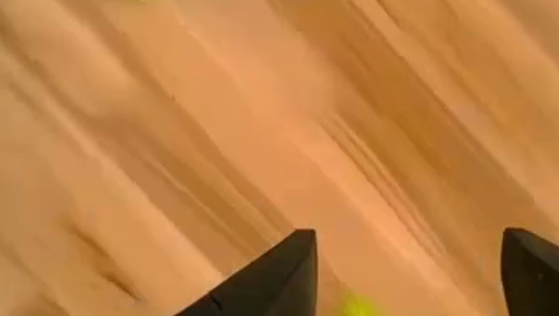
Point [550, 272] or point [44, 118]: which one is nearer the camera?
point [550, 272]
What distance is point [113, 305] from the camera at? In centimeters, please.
around 33.2 cm
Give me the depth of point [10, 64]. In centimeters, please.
around 33.4 cm
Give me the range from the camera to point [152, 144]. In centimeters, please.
around 31.6 cm
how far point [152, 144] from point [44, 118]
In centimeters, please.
around 6.9 cm
